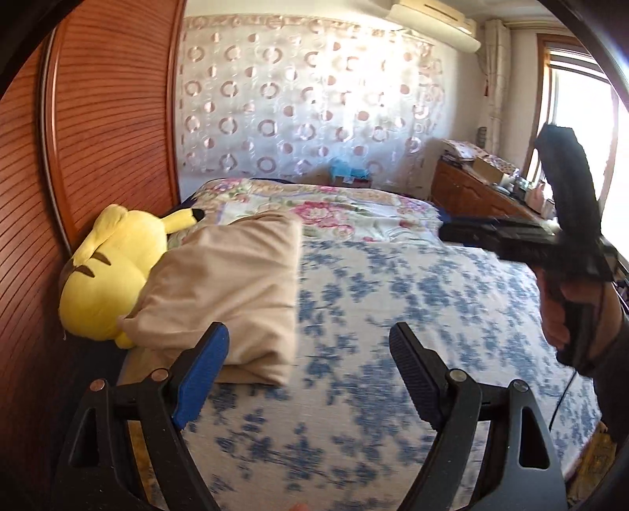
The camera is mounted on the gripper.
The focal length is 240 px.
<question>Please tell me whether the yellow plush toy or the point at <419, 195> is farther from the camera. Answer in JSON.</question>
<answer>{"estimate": "point at <419, 195>"}</answer>
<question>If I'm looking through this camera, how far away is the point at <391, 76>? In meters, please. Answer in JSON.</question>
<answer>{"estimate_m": 1.39}</answer>
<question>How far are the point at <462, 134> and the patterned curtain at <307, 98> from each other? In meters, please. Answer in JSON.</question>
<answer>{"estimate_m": 1.44}</answer>
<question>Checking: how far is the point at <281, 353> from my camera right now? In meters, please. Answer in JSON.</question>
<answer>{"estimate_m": 0.18}</answer>
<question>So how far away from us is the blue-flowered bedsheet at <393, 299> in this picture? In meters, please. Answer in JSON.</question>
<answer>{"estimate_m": 0.28}</answer>
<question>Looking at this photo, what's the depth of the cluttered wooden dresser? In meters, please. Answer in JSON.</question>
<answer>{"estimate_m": 1.47}</answer>
